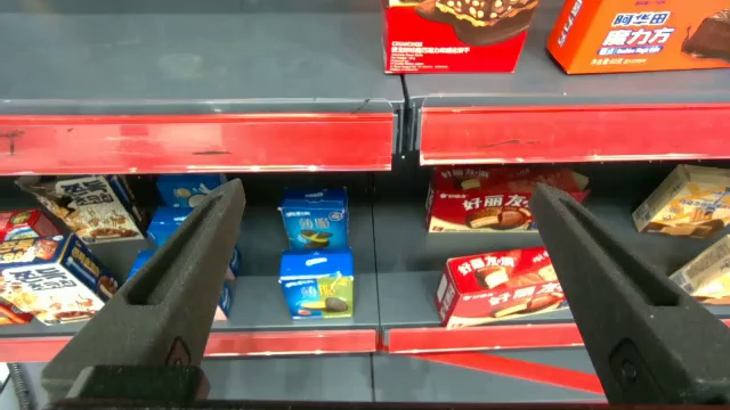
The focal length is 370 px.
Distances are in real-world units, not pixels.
- distance from the spot at (246,139) to the spot at (477,244)?
- 51.1cm
- distance from the spot at (586,311) to the spot at (362,124)?
- 19.2cm
- distance from the spot at (142,115) to the spot at (708,269)?
- 73.0cm
- From the camera, how far is the spot at (142,115)?
- 25.4cm
- At what distance from the camera does the spot at (477,244) appear?
- 66.8cm
- I want to know how far the spot at (246,139) is from the camera.
- 25.9cm
- From where this photo was taken, how far away is the spot at (708,269)?
- 53.9cm
- Which has the lower depth value, the spot at (586,311) or the spot at (362,124)?
- The spot at (586,311)
